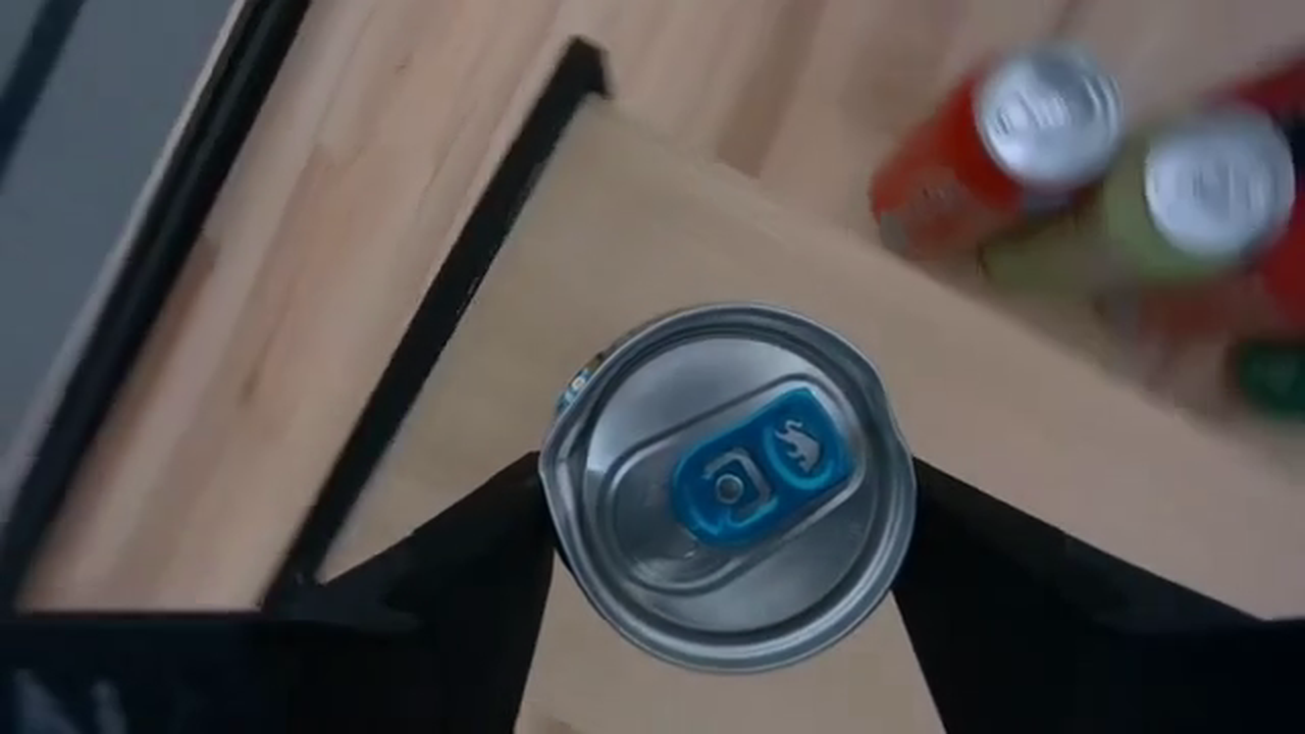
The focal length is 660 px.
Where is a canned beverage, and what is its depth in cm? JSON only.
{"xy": [726, 469], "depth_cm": 8.9}
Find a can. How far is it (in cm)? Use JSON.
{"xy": [1185, 213], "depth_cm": 24.0}
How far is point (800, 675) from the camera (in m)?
0.220
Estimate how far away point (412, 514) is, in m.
0.217
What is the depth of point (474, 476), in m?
0.217
